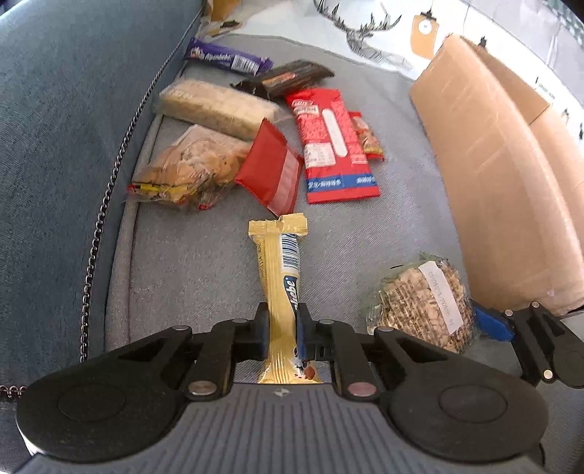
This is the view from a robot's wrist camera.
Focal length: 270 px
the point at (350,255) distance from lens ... 21.2 centimeters.
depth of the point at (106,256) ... 15.6 centimeters.
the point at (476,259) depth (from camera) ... 22.0 centimeters.
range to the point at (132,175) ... 19.8 centimeters.
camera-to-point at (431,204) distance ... 25.4 centimeters.
